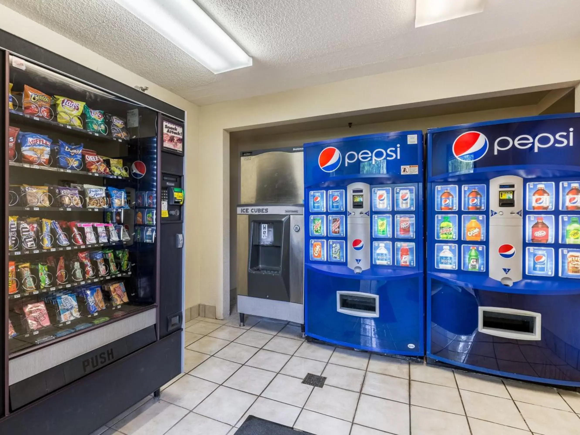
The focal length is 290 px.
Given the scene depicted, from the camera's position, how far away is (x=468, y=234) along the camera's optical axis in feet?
7.78

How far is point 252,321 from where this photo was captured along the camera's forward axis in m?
3.59

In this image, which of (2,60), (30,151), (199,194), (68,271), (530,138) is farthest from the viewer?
(199,194)

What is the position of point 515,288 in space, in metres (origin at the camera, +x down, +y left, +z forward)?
(0.54, -1.70, 2.18)

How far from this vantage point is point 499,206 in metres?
2.28

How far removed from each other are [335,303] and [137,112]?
7.69 feet

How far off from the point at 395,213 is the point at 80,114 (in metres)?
2.50

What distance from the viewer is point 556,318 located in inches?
83.7

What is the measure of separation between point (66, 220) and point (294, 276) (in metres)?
2.10

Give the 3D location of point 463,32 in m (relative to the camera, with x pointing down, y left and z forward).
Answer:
(-1.39, -1.31, 2.18)

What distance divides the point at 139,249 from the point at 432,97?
2.82 m

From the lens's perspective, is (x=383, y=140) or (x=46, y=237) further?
(x=383, y=140)

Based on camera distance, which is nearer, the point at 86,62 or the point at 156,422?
the point at 156,422

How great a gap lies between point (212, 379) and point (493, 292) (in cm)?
232

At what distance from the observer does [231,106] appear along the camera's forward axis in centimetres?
349

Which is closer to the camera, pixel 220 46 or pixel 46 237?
pixel 46 237

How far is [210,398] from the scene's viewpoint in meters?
2.05

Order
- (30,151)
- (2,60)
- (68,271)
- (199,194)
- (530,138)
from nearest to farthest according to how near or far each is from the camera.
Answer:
(2,60) → (30,151) → (68,271) → (530,138) → (199,194)

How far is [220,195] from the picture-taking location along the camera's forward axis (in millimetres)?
3549

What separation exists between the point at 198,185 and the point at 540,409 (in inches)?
148

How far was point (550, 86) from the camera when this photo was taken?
2.42 metres

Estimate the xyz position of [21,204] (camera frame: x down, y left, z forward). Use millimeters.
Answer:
(-68, 1452, 1516)

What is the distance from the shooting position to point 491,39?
2.28m
